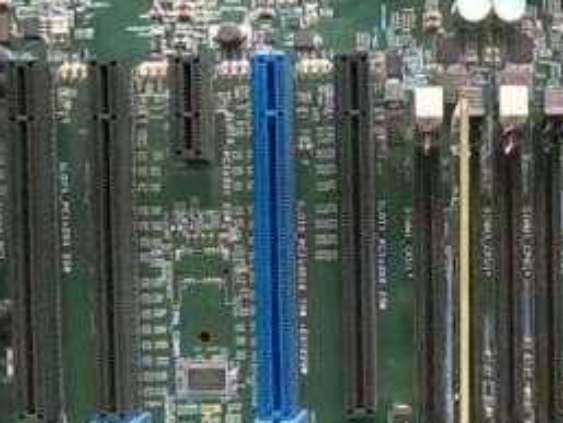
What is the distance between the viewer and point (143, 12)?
232 mm

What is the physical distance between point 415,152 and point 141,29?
0.077 meters

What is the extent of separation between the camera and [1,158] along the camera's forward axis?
234mm

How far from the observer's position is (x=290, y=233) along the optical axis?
0.724 ft

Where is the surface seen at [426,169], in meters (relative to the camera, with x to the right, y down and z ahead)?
(0.037, -0.010, 0.217)

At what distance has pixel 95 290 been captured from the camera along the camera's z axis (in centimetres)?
22.8

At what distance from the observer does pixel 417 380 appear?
0.216 m

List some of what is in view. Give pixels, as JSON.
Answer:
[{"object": "ram", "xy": [467, 353]}]

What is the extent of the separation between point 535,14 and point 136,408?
0.143 m

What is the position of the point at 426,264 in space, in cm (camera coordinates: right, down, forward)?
(3.7, 1.3, 21.7)

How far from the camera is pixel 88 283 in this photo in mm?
230

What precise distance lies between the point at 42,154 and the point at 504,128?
116mm

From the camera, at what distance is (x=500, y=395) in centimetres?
21.3

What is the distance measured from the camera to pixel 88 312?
23.0 centimetres
